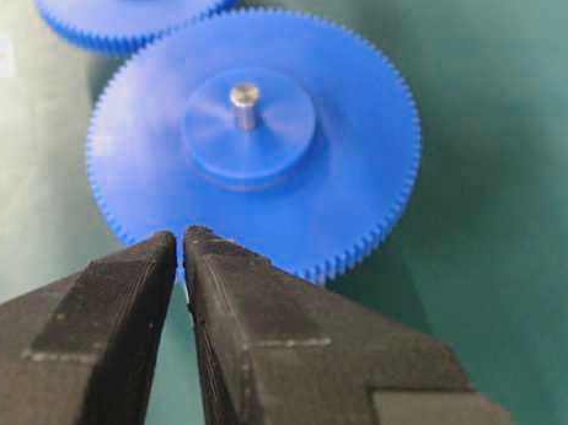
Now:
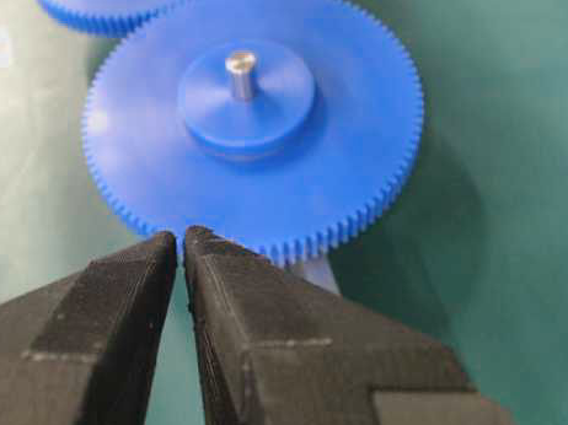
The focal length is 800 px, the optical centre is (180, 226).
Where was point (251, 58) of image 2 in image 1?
[255, 91]
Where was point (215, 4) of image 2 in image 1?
[219, 29]
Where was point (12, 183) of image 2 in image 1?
[13, 197]
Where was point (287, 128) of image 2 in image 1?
[288, 160]
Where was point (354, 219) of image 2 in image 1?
[351, 252]
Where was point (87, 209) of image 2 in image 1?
[87, 226]
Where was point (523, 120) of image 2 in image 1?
[517, 152]
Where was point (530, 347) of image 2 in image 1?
[517, 379]
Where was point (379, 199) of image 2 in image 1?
[376, 233]
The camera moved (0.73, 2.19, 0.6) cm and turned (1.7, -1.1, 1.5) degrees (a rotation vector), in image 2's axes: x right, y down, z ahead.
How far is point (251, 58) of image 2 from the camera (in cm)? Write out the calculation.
Match in image 1: (255, 91)
Lens distortion: small
Corrected for the turn = (255, 91) rotated by (-1.7, 1.1, -1.5) degrees = (267, 113)
Disparity in y = 113 − 58 = 55 px
Pixels from centre = 113 − 226 = -113 px
Depth = (focal length × move down − pixels from centre × move ahead) ÷ disparity = (800 × 2.19 − (-113) × 0.6) ÷ 55 = (1752 − (-67.8)) ÷ 55 = 1819.8 ÷ 55 = 33.1 cm
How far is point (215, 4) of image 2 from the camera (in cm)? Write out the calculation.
Match in image 1: (219, 29)
Lens distortion: small
Corrected for the turn = (219, 29) rotated by (-1.7, 1.1, -1.5) degrees = (229, 53)
Disparity in y = 53 − 4 = 49 px
Pixels from centre = 53 − 226 = -173 px
Depth = (focal length × move down − pixels from centre × move ahead) ÷ disparity = (800 × 2.19 − (-173) × 0.6) ÷ 49 = (1752 − (-103.8)) ÷ 49 = 1855.8 ÷ 49 = 37.9 cm
